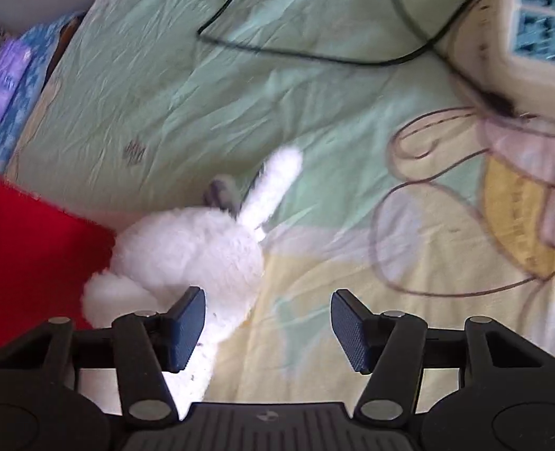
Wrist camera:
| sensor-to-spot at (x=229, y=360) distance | 21.2 centimeters |
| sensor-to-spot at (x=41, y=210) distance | 20.5 centimeters |
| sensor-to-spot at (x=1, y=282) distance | 18.5 centimeters |
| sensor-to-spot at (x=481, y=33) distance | 19.6 centimeters |
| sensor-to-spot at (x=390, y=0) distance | 23.2 centimeters |
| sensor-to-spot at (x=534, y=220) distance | 15.8 centimeters |
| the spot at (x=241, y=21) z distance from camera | 29.3 centimeters |
